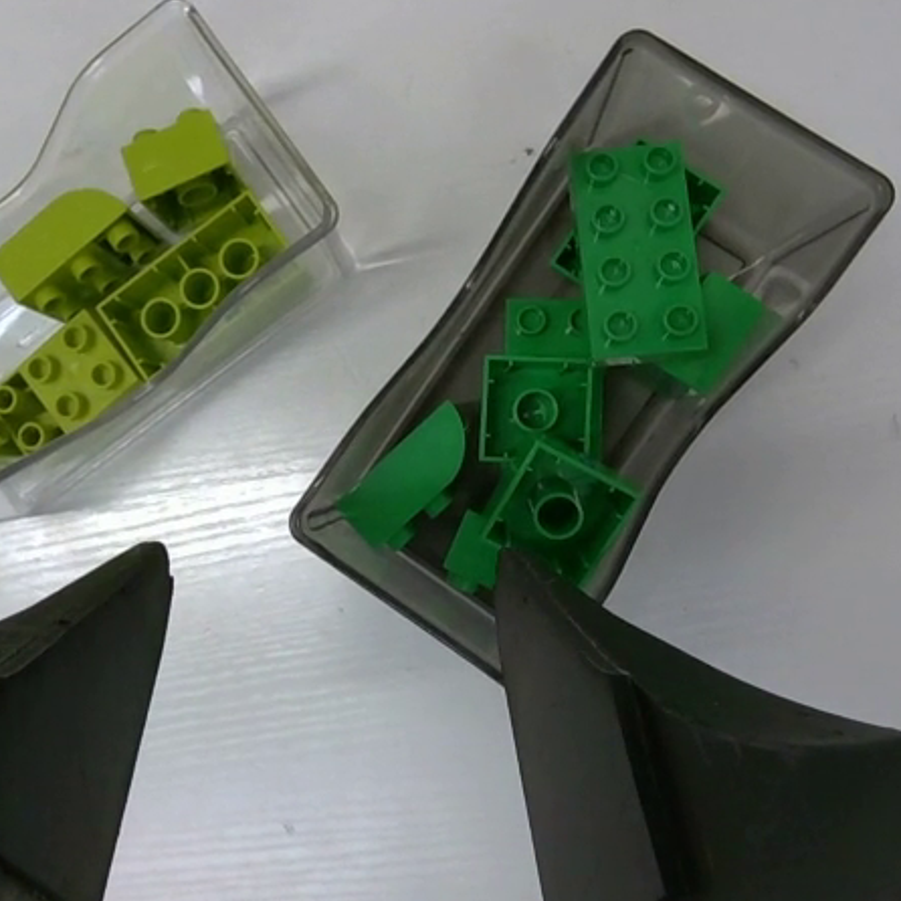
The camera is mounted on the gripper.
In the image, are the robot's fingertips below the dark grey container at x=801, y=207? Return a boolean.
True
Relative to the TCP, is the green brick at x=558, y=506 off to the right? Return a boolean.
True
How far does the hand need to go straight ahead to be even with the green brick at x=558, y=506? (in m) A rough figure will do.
0.05
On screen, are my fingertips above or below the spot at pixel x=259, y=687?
Above
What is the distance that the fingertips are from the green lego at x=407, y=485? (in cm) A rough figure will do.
9
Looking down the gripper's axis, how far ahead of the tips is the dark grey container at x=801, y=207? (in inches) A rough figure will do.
5
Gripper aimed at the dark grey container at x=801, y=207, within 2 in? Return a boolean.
False
